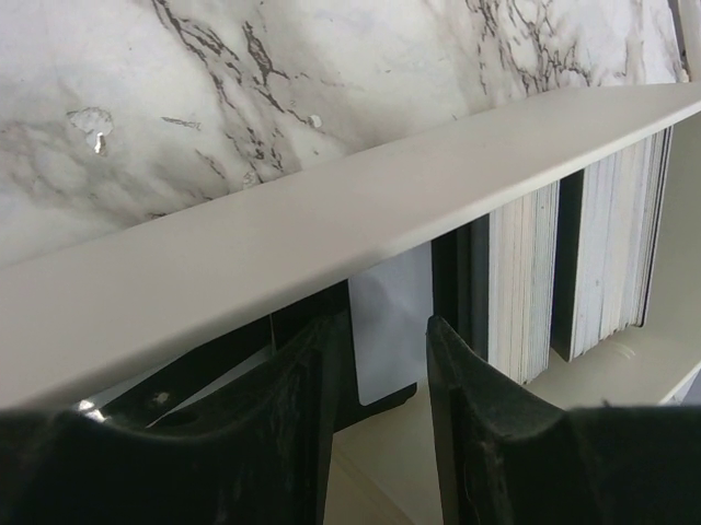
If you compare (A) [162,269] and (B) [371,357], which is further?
(B) [371,357]

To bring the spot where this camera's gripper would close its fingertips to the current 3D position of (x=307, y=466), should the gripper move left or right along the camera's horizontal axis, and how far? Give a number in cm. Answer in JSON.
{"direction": "left", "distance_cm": 1.9}

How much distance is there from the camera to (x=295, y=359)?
105 millimetres

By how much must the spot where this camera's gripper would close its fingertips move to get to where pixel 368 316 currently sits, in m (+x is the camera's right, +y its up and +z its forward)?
(-0.003, 0.000, 0.022)

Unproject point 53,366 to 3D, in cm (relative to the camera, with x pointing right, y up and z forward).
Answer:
(-4.8, -1.7, 8.1)

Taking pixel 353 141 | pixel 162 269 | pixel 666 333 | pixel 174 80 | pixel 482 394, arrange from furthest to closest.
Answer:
pixel 666 333, pixel 353 141, pixel 174 80, pixel 162 269, pixel 482 394

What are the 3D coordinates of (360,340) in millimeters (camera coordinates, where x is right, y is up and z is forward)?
(4, -28, 172)

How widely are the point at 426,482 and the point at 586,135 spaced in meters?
0.119

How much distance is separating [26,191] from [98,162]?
0.054 feet

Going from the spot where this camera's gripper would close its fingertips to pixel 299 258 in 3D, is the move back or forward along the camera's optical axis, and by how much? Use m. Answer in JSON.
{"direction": "back", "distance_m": 0.054}

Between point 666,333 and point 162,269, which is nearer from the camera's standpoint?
point 162,269

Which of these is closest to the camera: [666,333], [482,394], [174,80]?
[482,394]

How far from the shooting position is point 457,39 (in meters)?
0.170

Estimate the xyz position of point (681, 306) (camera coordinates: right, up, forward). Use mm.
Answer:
(139, -19, 185)

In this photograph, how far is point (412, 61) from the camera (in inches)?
6.39

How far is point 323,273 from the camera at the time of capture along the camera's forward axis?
0.089 m

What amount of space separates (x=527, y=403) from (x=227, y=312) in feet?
0.174

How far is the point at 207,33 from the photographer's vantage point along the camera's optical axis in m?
0.129

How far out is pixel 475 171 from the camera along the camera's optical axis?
12.0cm

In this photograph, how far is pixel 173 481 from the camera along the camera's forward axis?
0.051m

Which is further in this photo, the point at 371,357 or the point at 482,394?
the point at 371,357

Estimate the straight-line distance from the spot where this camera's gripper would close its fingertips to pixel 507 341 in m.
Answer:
0.051

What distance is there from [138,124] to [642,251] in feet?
0.599

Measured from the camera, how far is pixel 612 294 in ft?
0.586

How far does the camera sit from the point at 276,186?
14.1 cm

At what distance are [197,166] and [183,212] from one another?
1.3cm

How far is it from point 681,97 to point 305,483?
0.155m
